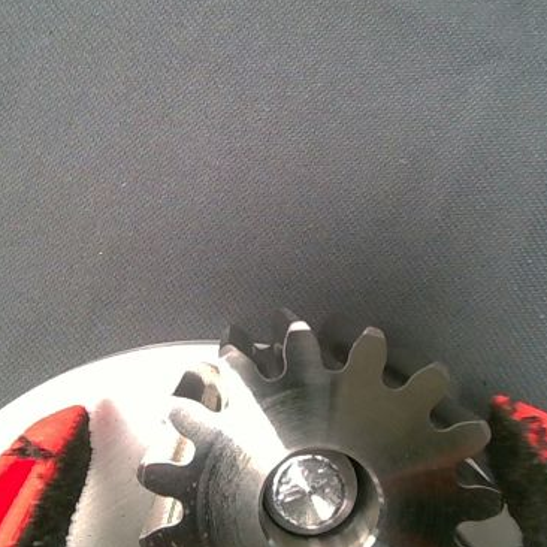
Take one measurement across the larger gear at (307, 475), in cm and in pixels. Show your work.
True size ≈ 5.0 cm
Opposite edges: (139, 475), (484, 475)
Size in pixels = 484 − 139 = 345 px
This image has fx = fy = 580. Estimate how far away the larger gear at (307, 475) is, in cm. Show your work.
Depth = focal length × true size ÷ size in pixels = 580 × 5.0 ÷ 345 = 8.4 cm
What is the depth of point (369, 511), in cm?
8.0
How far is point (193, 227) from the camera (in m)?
0.113
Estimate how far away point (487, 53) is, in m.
0.111
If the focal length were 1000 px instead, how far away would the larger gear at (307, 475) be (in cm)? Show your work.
Depth = focal length × true size ÷ size in pixels = 1000 × 5.0 ÷ 345 = 14.5 cm
